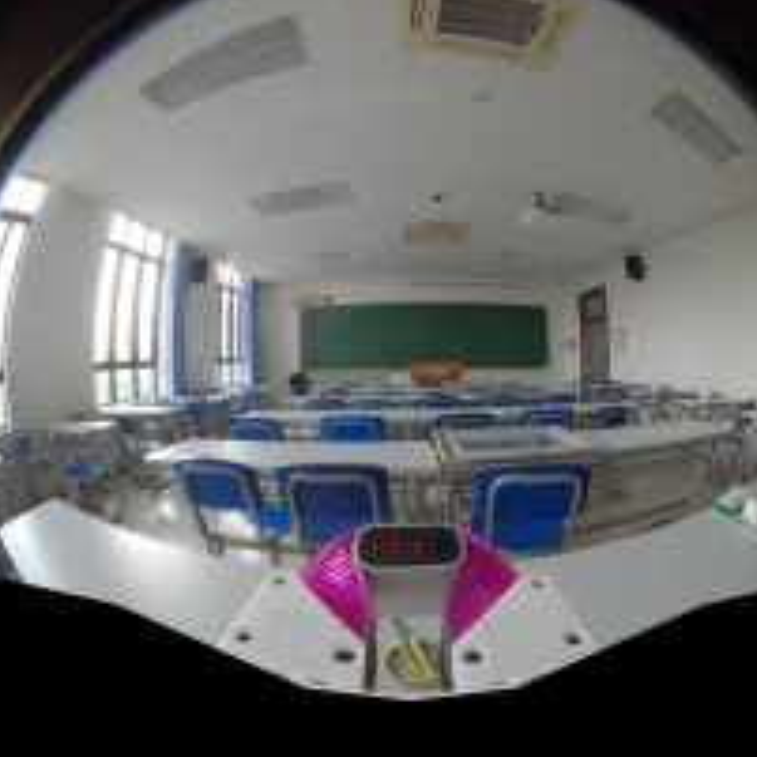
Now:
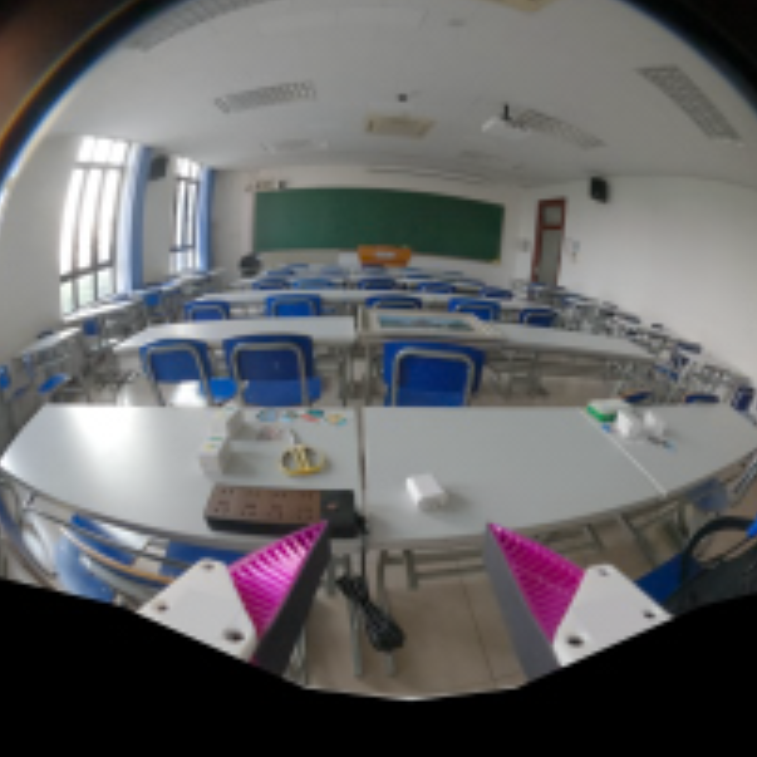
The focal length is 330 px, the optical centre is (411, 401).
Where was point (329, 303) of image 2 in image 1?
[392, 425]
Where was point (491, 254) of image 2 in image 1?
[540, 359]
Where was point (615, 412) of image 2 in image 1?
[743, 501]
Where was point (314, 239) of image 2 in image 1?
[364, 358]
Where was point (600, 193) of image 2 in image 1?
[637, 272]
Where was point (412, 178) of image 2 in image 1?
[454, 290]
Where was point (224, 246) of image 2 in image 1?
[272, 363]
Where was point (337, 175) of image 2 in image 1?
[380, 290]
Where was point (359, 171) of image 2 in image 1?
[402, 285]
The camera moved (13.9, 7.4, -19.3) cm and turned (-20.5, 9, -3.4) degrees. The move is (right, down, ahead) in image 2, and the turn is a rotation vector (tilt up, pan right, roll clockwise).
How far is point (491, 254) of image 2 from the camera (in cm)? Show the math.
In image 1: (540, 359)
Lens distortion: too large to triangulate
Depth by eye ≈ 727.6 cm
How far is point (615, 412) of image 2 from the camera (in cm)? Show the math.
In image 1: (743, 501)
Lens distortion: too large to triangulate
Depth by eye ≈ 81.0 cm
